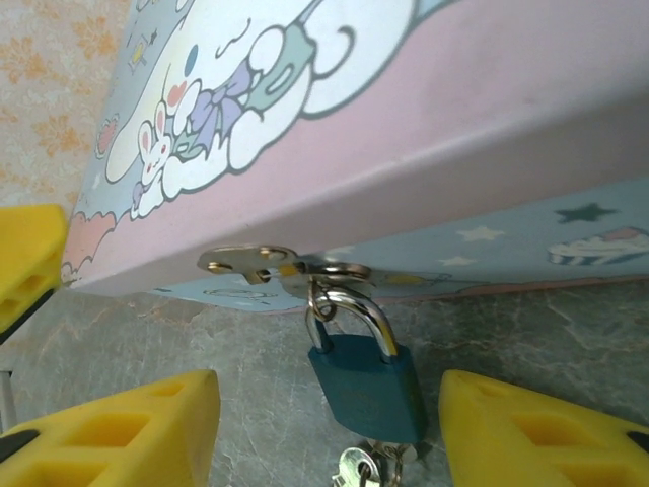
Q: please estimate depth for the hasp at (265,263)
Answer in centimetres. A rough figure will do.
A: The z-distance from the camera to the hasp at (265,263) is 7cm.
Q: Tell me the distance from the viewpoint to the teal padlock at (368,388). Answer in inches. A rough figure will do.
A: The camera sees the teal padlock at (368,388) at a depth of 3in.
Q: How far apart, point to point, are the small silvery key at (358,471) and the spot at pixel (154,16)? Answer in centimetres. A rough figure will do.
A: The straight-line distance between the small silvery key at (358,471) and the spot at pixel (154,16) is 15cm.
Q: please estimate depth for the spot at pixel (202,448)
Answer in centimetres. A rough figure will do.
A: The camera is separated from the spot at pixel (202,448) by 8cm.
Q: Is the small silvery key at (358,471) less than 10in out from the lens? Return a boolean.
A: true
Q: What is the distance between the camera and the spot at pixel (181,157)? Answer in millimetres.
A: Relative to the camera, the spot at pixel (181,157) sits at a depth of 74mm.
